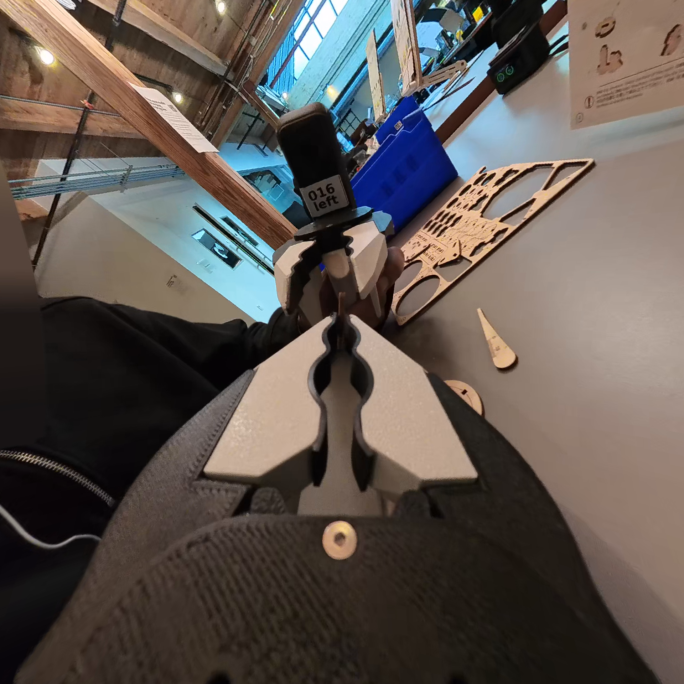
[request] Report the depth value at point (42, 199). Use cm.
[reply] 347.0
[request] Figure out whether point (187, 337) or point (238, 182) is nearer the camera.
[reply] point (187, 337)
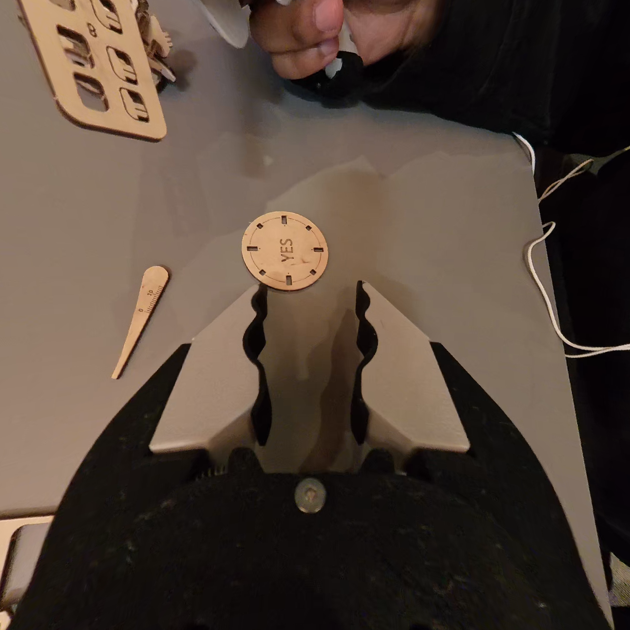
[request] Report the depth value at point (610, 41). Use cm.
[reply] 19.1
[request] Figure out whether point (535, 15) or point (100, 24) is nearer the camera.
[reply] point (100, 24)
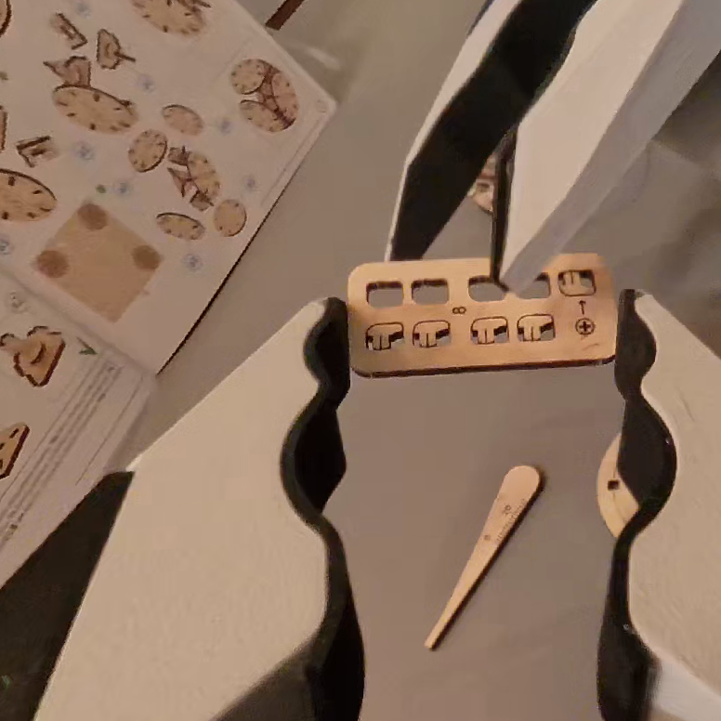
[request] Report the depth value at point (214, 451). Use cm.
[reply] 10.1
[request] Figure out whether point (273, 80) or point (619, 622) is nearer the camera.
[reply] point (619, 622)
